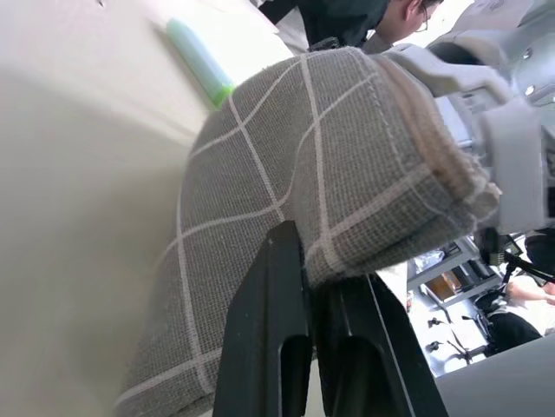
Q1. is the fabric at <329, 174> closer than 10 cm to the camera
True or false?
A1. True.

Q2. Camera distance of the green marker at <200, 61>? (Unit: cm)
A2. About 28.1 cm.

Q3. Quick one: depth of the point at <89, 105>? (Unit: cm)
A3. About 17.6 cm.

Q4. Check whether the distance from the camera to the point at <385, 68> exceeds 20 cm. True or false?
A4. False.

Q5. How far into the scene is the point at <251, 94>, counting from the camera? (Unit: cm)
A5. About 13.9 cm.

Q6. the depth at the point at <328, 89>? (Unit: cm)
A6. About 9.6 cm.

